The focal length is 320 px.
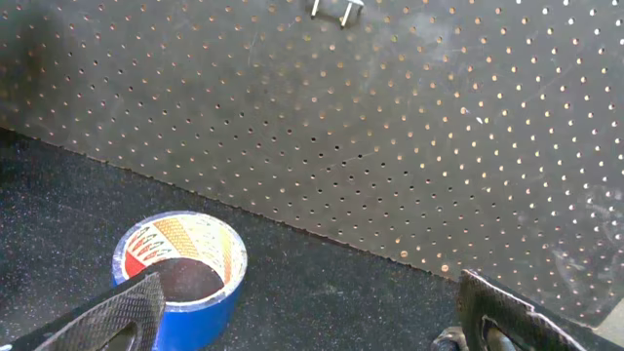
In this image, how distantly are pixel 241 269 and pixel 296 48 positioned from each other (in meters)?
0.205

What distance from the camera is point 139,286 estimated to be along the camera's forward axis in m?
0.084

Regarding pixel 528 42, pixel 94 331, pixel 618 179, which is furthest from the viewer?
pixel 618 179

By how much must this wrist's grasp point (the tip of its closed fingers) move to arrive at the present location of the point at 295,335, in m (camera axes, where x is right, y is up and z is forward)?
(-0.012, -0.095, 0.154)

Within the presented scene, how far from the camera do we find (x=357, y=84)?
30.5cm

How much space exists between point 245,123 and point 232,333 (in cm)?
19.8

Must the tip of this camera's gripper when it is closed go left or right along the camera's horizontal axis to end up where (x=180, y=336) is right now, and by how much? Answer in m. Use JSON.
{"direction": "left", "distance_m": 0.083}

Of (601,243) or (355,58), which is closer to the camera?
(355,58)

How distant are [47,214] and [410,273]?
0.361m

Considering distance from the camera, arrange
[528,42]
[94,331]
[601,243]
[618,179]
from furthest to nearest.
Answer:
1. [601,243]
2. [618,179]
3. [528,42]
4. [94,331]

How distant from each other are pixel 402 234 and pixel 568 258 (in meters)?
0.183

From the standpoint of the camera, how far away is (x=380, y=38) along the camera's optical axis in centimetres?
28.9

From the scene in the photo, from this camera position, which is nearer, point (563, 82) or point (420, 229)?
point (563, 82)

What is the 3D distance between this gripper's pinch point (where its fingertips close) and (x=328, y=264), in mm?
241

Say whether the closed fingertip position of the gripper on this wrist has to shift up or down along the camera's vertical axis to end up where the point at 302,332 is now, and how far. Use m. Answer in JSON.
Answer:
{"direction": "down", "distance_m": 0.094}

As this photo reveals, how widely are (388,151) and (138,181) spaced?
26.9cm

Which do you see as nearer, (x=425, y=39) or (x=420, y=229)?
(x=425, y=39)

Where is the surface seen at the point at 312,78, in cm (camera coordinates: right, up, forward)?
(0.2, 9.7, 30.8)

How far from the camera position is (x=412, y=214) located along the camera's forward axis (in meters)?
0.347

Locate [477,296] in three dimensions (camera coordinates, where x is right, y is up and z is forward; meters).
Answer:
(0.046, -0.032, 0.087)

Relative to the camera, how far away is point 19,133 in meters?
0.351

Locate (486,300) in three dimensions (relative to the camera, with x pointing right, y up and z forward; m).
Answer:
(0.046, -0.032, 0.083)

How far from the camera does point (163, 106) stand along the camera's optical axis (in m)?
0.334

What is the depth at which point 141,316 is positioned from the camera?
8.5 cm

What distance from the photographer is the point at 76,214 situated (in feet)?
0.926

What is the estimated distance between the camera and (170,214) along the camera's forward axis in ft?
0.804

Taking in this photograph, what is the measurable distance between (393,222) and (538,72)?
0.642 ft
